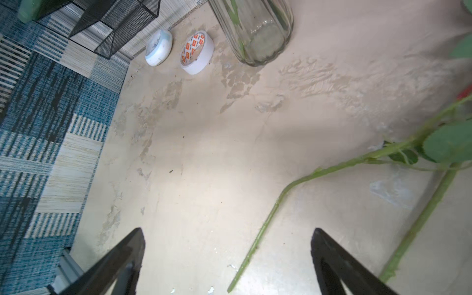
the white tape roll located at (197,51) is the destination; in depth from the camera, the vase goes farther
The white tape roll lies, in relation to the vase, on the left side of it in the image.
